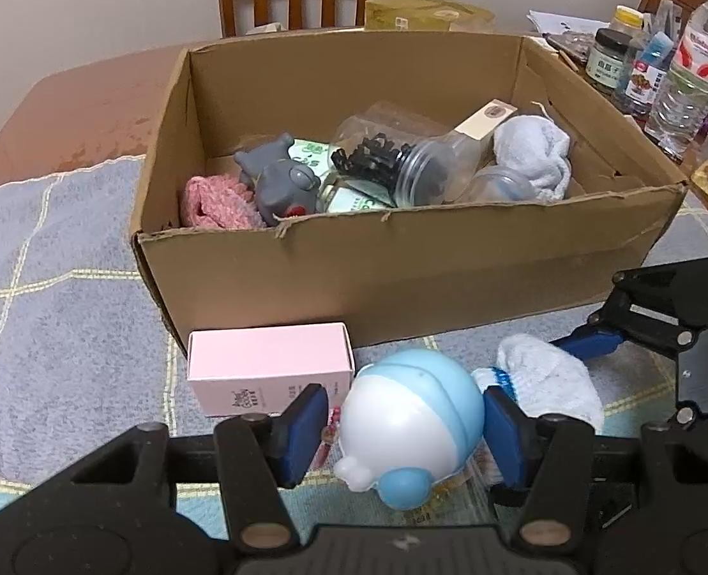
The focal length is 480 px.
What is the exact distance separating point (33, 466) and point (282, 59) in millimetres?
332

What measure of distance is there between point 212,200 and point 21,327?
173mm

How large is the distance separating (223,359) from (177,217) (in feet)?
0.295

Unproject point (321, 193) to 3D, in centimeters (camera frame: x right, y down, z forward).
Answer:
(-2.4, -6.8, 34.0)

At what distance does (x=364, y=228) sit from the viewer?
194 mm

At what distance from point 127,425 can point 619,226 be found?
0.964 feet

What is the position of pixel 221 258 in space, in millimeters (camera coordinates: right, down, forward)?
(-56, -12, 196)

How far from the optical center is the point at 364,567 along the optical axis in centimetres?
5.4

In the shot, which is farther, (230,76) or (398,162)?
(230,76)

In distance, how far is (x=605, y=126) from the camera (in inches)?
11.17

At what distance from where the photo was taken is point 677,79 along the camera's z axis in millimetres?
396

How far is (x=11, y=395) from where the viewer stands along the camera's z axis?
0.790 ft

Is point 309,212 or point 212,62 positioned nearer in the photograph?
point 309,212

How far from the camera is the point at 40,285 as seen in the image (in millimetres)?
300

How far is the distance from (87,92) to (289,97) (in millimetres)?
352

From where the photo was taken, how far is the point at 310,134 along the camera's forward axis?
39.8 centimetres

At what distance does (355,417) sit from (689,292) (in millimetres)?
165

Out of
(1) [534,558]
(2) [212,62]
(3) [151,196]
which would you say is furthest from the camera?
(2) [212,62]

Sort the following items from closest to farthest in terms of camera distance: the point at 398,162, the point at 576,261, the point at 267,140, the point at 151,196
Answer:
1. the point at 151,196
2. the point at 576,261
3. the point at 398,162
4. the point at 267,140

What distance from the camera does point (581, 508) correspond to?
0.062 metres

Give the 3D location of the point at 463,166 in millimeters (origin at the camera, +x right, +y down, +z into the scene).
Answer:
(79, -89, 335)

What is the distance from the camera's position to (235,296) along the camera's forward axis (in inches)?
8.48

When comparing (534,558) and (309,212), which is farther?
(309,212)
